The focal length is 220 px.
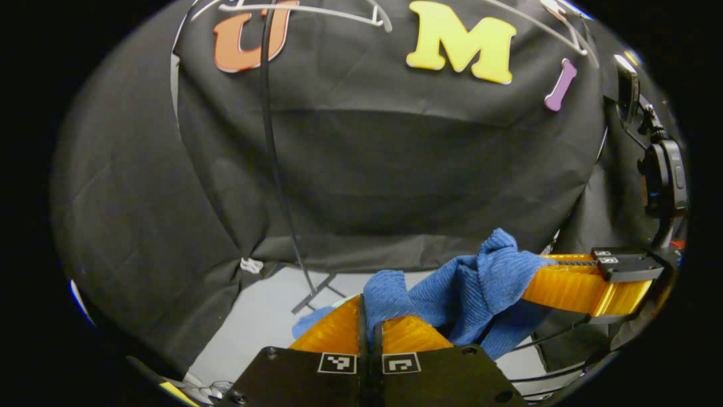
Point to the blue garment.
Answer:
[473,283]

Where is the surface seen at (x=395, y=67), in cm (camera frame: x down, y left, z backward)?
(-40.8, -8.3, -44.9)

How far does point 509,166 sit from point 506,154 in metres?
0.05

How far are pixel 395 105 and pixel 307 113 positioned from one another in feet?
0.80

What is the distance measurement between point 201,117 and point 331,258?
82.5 cm

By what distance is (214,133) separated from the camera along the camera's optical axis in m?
0.56

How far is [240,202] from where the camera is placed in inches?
29.98

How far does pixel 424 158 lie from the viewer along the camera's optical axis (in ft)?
2.02

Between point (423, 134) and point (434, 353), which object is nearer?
point (434, 353)

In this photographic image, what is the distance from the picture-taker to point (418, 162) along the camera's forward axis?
627mm

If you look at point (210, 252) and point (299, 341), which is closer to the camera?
point (299, 341)

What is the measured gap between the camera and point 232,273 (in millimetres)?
885

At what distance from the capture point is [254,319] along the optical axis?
0.79 meters

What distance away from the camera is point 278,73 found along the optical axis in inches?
18.01

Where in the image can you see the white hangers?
[319,9]

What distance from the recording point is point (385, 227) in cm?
83.1

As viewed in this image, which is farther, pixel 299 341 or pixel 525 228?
pixel 525 228

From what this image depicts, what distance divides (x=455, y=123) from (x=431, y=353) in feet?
2.05

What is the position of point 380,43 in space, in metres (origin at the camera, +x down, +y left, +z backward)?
(-0.479, -0.042, -0.410)
